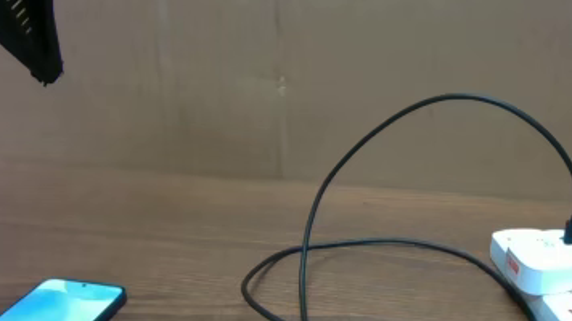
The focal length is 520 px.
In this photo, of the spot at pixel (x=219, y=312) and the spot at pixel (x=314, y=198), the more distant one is the spot at pixel (x=314, y=198).
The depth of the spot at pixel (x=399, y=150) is 60 centimeters.
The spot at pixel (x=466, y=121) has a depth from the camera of 57 centimeters.
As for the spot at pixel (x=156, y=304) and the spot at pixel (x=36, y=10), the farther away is the spot at pixel (x=156, y=304).
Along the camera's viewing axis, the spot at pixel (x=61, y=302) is 42 centimeters out.
